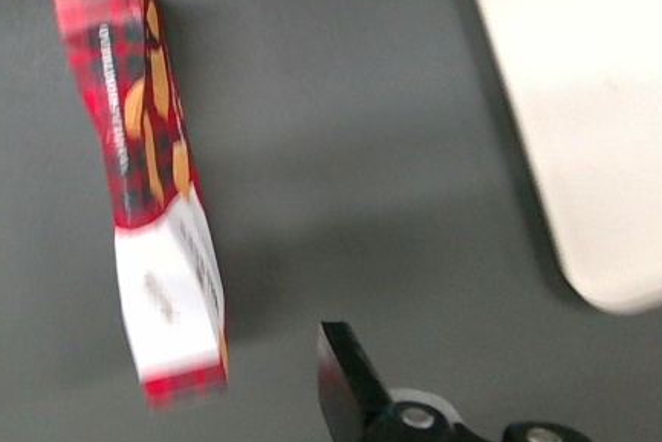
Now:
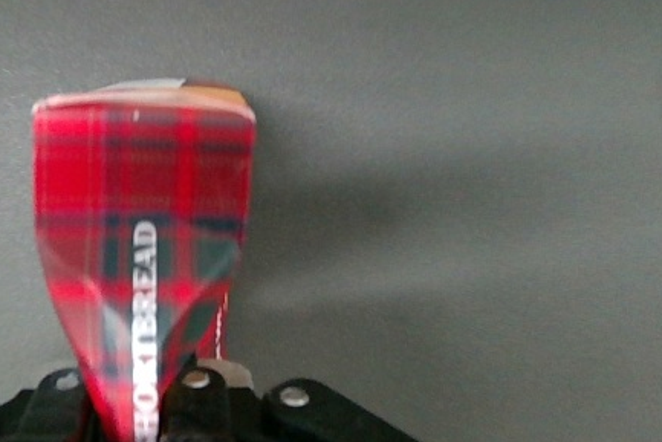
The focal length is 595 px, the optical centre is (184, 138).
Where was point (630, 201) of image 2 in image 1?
[400, 31]
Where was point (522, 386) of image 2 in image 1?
[342, 143]
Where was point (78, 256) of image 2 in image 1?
[82, 43]
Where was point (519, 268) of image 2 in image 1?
[337, 76]
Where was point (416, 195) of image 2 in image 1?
[276, 38]
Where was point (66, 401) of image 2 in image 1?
on the gripper
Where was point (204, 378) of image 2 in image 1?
on the gripper
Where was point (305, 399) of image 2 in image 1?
on the gripper
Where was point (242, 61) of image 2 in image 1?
out of view
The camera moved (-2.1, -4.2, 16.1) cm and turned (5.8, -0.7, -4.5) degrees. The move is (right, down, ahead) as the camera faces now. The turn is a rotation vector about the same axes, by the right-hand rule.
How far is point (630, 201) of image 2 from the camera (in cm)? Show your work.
Match in image 1: (400, 31)
Lens distortion: small
Without the rotation = (400, 31) rotated by (-5.8, 0.7, 4.5) degrees = (411, 109)
Parallax in x = 411 − 630 = -219 px
Pixels from centre = 411 − 184 = 227 px
Depth = (focal length × move right − pixels from centre × move ahead) / parallax = (595 × (-2.1) − 227 × 16.1) / (-219) = (-1249.5 − 3654.7) / (-219) = -4904.2 / (-219) = 22.4 cm
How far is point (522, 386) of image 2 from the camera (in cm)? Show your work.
Match in image 1: (342, 143)
Lens distortion: small
Without the rotation = (342, 143) rotated by (-5.8, 0.7, 4.5) degrees = (348, 216)
Parallax in x = 348 − 522 = -174 px
Pixels from centre = 348 − 184 = 164 px
Depth = (focal length × move right − pixels from centre × move ahead) / parallax = (595 × (-2.1) − 164 × 16.1) / (-174) = (-1249.5 − 2640.4) / (-174) = -3889.9 / (-174) = 22.4 cm
